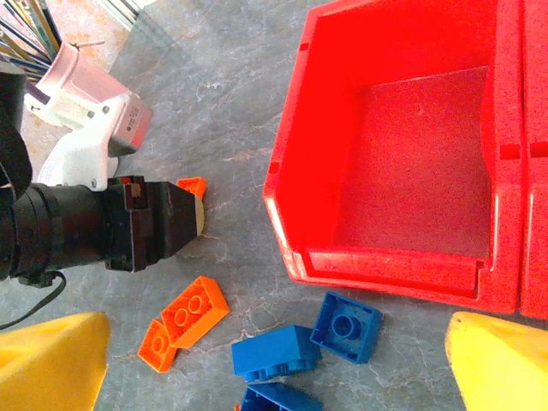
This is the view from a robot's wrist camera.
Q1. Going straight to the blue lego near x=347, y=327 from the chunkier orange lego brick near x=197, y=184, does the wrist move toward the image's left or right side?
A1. right

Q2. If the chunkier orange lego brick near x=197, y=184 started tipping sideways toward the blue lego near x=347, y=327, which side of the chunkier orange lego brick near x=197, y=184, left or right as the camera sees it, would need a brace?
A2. right

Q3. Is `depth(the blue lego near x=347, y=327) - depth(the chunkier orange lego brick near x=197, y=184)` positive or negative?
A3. negative

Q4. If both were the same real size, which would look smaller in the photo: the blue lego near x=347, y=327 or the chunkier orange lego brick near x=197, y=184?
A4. the chunkier orange lego brick

